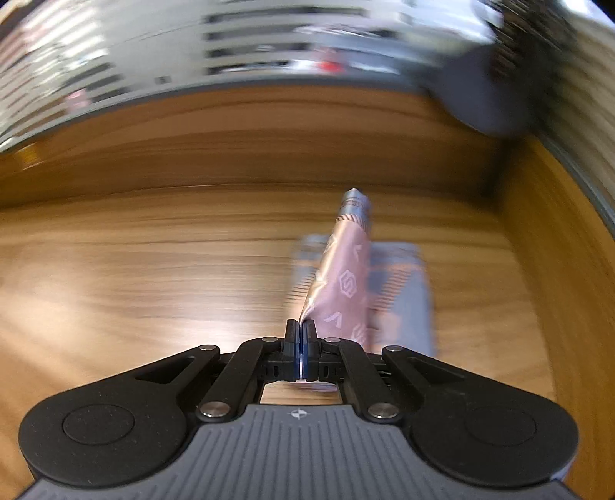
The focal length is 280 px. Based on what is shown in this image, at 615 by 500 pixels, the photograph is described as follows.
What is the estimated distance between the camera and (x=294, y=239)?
0.290 meters

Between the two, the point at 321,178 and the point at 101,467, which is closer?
the point at 101,467

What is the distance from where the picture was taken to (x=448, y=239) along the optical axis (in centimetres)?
28.3

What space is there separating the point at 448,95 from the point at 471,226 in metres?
0.156

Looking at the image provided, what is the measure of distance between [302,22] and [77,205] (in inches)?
16.27

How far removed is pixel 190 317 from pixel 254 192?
0.565ft

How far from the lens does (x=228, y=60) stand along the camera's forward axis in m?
0.261

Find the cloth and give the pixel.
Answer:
(341, 284)

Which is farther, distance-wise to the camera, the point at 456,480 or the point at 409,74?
the point at 409,74

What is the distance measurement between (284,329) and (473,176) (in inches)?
12.09

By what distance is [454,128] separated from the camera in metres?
0.276

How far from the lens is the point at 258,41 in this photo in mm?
246

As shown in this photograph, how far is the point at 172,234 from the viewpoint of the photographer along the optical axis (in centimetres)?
30.4

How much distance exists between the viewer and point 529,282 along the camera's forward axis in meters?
0.230

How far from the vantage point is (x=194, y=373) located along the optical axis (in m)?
0.070

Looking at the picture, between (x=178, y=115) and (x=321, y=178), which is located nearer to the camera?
(x=178, y=115)

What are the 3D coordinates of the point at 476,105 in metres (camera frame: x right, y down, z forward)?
(0.204, -0.174, 0.237)

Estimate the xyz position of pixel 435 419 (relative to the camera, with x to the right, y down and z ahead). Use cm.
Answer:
(3.2, 3.6, 5.1)
